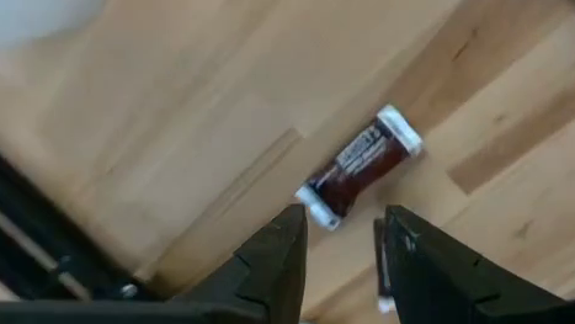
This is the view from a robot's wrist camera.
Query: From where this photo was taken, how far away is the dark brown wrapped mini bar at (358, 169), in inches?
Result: Approximately 9.2 inches.
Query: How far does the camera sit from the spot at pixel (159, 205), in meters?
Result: 0.289 meters.
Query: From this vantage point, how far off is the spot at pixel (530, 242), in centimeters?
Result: Approximately 23.1 centimeters.
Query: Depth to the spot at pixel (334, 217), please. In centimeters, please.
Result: Close to 24.6 centimeters.
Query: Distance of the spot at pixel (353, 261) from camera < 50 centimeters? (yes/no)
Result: Yes.
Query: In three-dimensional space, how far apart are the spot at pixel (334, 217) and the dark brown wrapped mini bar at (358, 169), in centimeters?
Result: approx 3.5 centimeters
